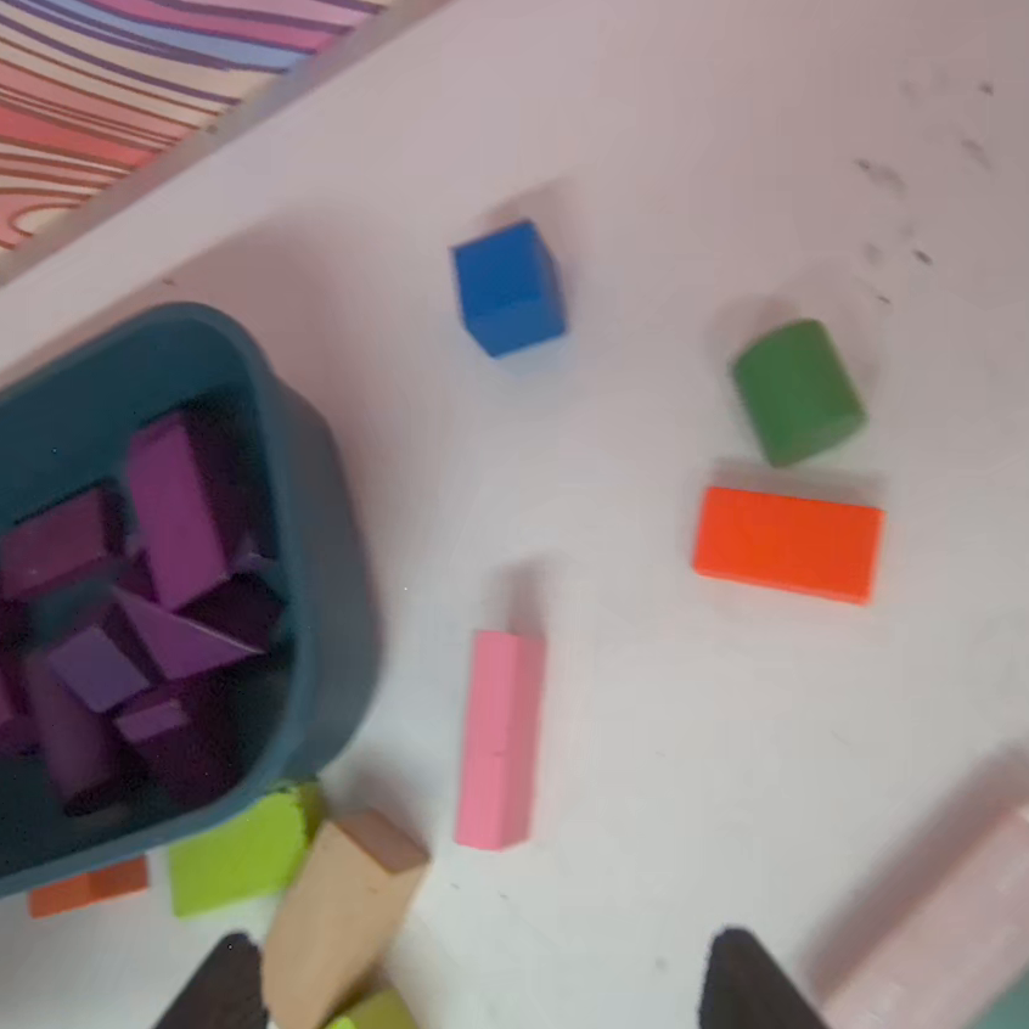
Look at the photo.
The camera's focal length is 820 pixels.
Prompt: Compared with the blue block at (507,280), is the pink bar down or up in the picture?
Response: down

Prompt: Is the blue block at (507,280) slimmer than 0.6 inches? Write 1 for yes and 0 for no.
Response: 0

